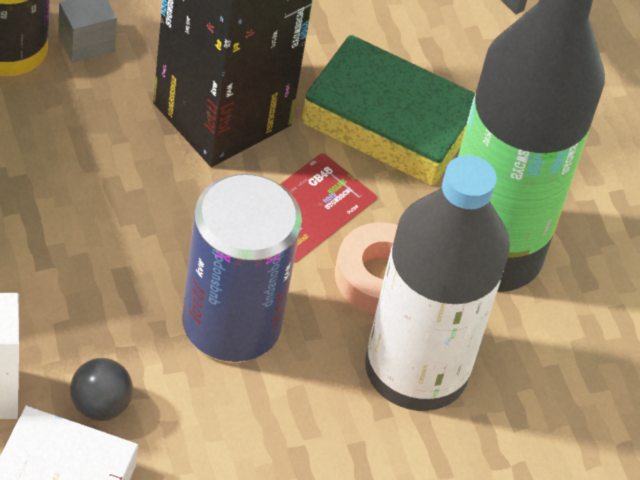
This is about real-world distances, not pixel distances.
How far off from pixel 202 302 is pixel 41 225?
15.4 centimetres

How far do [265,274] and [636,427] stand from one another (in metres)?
0.28

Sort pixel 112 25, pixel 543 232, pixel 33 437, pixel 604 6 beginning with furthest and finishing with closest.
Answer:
pixel 604 6 → pixel 112 25 → pixel 543 232 → pixel 33 437

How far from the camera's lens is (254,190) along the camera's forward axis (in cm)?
135.4

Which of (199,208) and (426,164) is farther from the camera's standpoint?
(426,164)

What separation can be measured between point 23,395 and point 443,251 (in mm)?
292

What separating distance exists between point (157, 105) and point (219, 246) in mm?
241

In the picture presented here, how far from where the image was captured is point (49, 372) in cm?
140.1

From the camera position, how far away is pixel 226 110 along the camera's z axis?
4.837 ft

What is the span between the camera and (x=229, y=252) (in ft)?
4.35

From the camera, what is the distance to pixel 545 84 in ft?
4.35

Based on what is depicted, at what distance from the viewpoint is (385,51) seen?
5.118 ft

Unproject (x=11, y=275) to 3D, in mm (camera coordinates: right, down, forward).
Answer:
(-204, 23, 1443)

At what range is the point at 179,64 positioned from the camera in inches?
58.41

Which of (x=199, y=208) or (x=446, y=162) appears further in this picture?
(x=446, y=162)

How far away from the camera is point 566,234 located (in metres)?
1.52

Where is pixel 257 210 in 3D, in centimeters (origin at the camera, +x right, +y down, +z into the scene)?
(-3.9, -1.8, 134.5)
